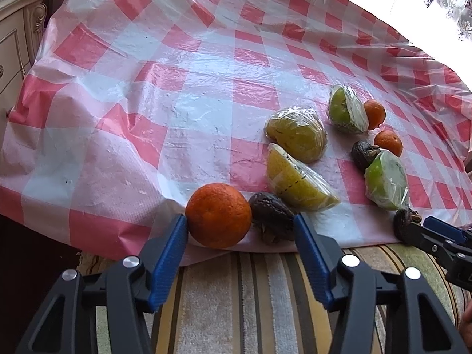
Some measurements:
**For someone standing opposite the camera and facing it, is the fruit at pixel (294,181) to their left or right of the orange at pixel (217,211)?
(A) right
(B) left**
(B)

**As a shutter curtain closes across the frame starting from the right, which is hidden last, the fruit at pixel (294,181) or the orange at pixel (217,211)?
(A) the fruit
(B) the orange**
(B)

